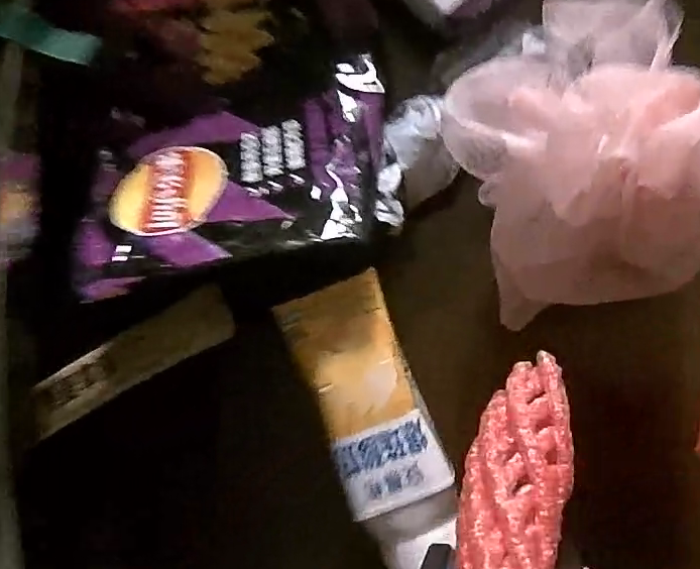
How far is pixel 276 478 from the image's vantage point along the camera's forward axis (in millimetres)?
342

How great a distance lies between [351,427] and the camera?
297 mm

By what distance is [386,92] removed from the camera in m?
0.361

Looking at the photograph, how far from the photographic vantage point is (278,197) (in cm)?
30.8

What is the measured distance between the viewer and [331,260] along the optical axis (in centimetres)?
32.0

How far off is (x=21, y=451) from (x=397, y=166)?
19.4 cm

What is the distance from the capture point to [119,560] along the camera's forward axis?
0.345 metres

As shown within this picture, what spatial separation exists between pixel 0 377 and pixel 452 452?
198 mm

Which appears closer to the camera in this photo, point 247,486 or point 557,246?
point 557,246

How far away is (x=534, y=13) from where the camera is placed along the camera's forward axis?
1.101 feet

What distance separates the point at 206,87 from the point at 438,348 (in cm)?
16.4

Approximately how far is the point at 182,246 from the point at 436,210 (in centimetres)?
12.1

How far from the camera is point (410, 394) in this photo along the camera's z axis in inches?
11.76

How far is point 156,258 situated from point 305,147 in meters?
0.078

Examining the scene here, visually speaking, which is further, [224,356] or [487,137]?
[224,356]

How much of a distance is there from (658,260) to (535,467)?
6.78 inches

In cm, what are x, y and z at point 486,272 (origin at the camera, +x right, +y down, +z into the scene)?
(6.2, -0.6, 34.7)

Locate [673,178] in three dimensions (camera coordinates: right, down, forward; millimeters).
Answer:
(117, -42, 262)

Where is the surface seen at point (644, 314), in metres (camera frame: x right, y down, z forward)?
(0.136, 0.012, 0.338)

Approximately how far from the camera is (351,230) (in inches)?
11.77
